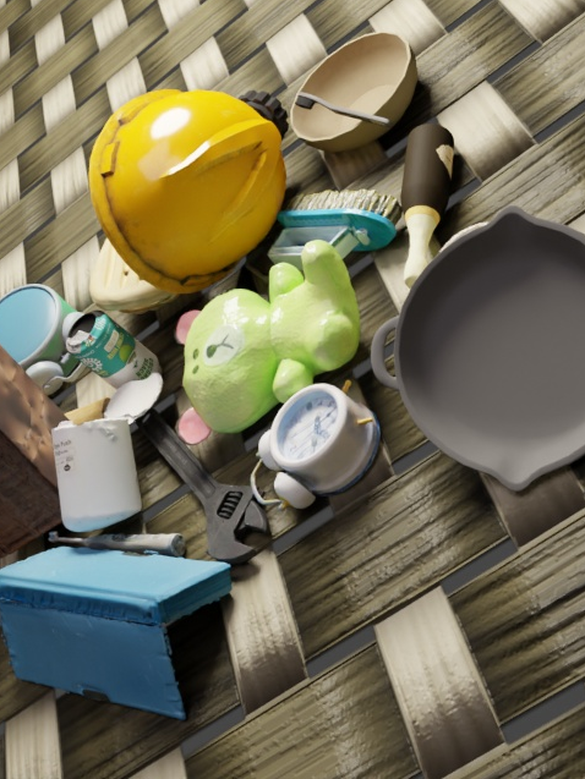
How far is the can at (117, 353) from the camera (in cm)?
117.2
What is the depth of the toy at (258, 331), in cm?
103.3
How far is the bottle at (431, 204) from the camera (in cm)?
104.8
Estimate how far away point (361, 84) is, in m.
1.187
